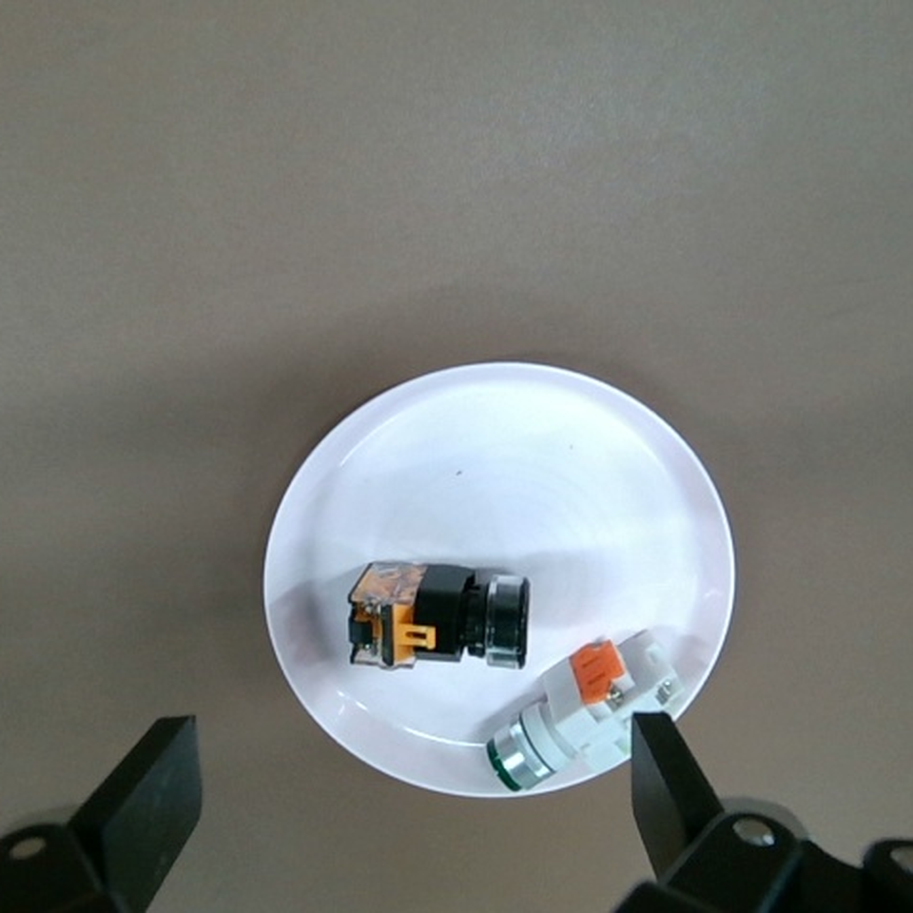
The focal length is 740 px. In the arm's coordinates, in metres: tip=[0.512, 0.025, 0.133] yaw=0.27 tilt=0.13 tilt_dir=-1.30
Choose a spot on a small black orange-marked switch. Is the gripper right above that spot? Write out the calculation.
Small black orange-marked switch: pixel (434, 615)
Spot straight below the gripper: (431, 526)
Gap right in the image ≈ 0.001 m
Gap up in the image ≈ -0.022 m
Image right, in the arm's axes = (cos(yaw), sin(yaw)) = (cos(0.27), sin(0.27)) = (0.964, 0.267)
Image up, in the arm's axes = (-sin(yaw), cos(yaw)) = (-0.267, 0.964)
Move = gap right × image right + gap up × image up = 0.001 × (0.964, 0.267) + (-0.022) × (-0.267, 0.964) = (0.007, -0.021) m
Goal = tip + move = (0.512, 0.025) + (0.007, -0.021) = (0.519, 0.004) m
Length of the move = √(0.007² + (-0.021)²) = 0.022 m
Lined up (within 0.02 m)? 0.022 ≥ 0.02, so no
